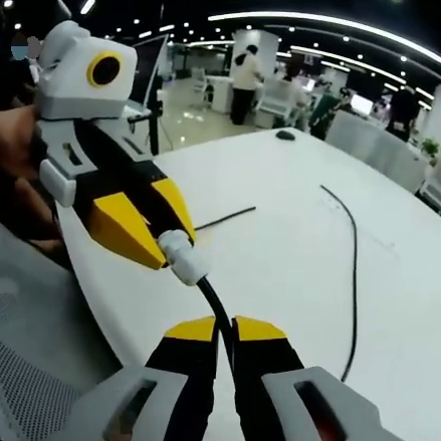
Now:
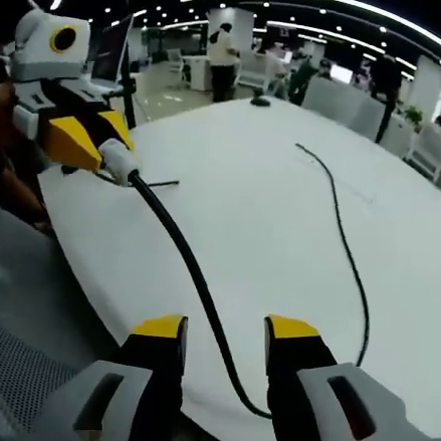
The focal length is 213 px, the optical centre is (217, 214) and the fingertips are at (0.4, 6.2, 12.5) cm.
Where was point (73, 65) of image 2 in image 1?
[115, 104]
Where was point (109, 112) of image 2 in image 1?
[163, 179]
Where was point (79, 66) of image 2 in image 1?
[121, 104]
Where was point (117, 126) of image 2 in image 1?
[174, 204]
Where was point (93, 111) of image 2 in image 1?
[146, 181]
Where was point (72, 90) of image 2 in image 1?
[114, 139]
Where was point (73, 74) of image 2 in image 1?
[114, 114]
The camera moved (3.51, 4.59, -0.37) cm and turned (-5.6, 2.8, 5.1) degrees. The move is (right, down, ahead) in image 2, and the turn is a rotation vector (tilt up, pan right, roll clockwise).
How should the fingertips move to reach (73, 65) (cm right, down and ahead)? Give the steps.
Match in image 1: (115, 104)
Lens distortion: too large to triangulate
Depth by eye ≈ 13.6 cm
Right of the camera ≈ -14.4 cm
Down from the camera ≈ -14.9 cm
From the fingertips = (right, down, depth) - fingertips = (-14.4, -14.9, 13.6) - (0.4, 6.2, 12.5) = (-14.8, -21.1, 1.1) cm
Between the fingers? no
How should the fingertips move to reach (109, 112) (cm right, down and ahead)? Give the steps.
Match in image 1: (163, 179)
Lens distortion: too large to triangulate
Depth by eye ≈ 14.2 cm
Right of the camera ≈ -8.7 cm
Down from the camera ≈ -8.3 cm
From the fingertips = (right, down, depth) - fingertips = (-8.7, -8.3, 14.2) - (0.4, 6.2, 12.5) = (-9.1, -14.5, 1.7) cm
Between the fingers? no
